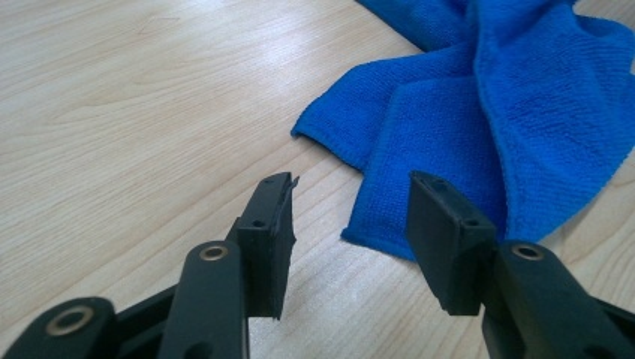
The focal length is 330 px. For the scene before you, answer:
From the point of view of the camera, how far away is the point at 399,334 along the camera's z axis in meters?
0.123

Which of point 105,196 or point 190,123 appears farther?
point 190,123

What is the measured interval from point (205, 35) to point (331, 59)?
0.307 ft

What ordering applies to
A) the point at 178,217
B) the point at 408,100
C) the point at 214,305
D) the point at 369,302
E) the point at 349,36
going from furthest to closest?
the point at 349,36 → the point at 408,100 → the point at 178,217 → the point at 369,302 → the point at 214,305

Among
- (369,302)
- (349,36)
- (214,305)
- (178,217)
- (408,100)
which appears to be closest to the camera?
(214,305)

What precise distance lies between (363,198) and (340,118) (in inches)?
2.01

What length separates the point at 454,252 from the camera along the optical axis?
0.244ft

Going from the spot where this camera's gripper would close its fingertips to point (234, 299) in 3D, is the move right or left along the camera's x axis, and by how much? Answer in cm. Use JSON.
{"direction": "left", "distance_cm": 2.4}

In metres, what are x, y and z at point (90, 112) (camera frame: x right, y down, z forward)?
(-0.134, -0.039, 0.189)

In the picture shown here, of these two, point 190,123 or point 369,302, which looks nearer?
point 369,302

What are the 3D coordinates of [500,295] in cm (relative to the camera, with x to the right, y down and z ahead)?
(3.7, 2.4, 6.6)

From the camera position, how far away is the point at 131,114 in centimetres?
18.8

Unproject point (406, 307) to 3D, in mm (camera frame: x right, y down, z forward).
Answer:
(35, 51, 129)

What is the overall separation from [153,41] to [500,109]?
0.741 feet

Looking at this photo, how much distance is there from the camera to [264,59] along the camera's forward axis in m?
0.217

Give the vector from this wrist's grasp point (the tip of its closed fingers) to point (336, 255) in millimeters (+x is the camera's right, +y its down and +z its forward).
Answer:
(-2, 25, 27)

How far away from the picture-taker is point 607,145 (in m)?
0.137

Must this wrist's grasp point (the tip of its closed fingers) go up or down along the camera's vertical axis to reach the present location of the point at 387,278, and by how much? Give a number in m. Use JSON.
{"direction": "down", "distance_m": 0.034}

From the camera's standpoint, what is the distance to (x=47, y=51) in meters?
0.222

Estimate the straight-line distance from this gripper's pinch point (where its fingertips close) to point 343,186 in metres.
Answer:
0.047

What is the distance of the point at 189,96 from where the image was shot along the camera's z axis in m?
0.197

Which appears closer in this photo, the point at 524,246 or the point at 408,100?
the point at 524,246

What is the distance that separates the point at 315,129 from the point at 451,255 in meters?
0.111

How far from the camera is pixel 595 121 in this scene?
5.56 inches

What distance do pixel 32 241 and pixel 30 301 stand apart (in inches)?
1.11

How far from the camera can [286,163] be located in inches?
6.62

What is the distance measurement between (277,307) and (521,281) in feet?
0.167
